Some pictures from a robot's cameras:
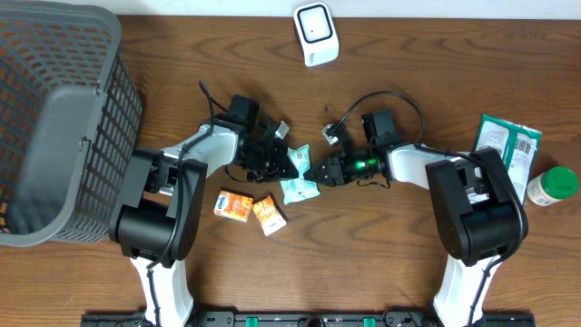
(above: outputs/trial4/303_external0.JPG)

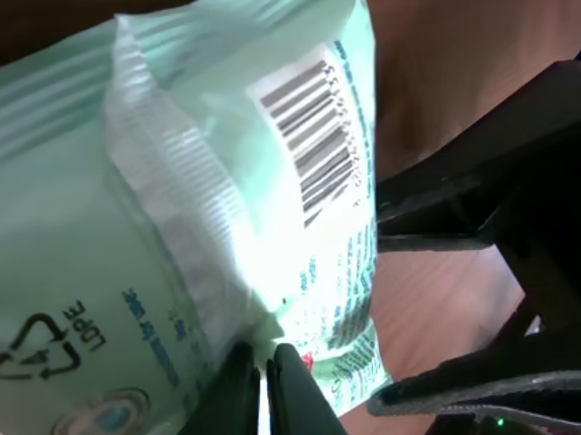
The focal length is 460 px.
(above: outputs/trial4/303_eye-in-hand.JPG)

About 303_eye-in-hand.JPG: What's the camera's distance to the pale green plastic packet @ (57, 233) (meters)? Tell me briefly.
About 0.066 metres.
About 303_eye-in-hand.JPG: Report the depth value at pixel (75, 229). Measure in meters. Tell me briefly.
Roughly 0.068 metres.
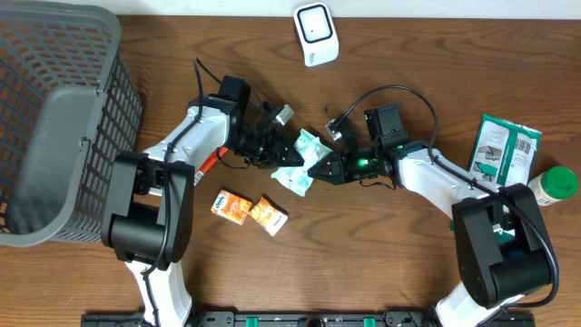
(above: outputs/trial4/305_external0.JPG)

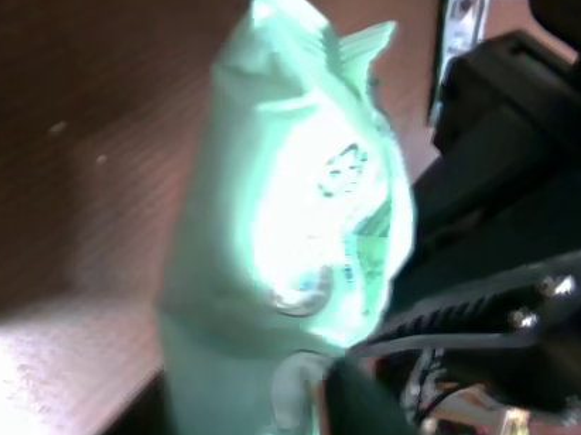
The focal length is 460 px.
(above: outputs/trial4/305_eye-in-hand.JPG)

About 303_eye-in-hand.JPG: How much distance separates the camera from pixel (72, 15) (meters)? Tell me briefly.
Looks like 0.059 metres.
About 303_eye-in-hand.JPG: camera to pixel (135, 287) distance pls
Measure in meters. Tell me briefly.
About 0.076 metres.
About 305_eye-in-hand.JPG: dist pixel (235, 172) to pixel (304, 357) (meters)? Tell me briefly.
0.034 metres
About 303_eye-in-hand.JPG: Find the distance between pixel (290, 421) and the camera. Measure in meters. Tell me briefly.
Close to 0.064 metres.
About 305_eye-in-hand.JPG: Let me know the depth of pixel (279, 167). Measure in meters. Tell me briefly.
That's 0.074 metres.
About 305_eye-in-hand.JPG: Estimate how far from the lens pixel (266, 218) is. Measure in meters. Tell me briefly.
Estimated at 0.075 metres.
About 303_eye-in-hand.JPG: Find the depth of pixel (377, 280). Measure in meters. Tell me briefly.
About 0.174 metres.
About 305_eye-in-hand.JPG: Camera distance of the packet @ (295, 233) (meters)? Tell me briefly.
Estimated at 0.080 metres.
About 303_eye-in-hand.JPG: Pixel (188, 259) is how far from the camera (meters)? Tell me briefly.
0.081 metres from the camera.
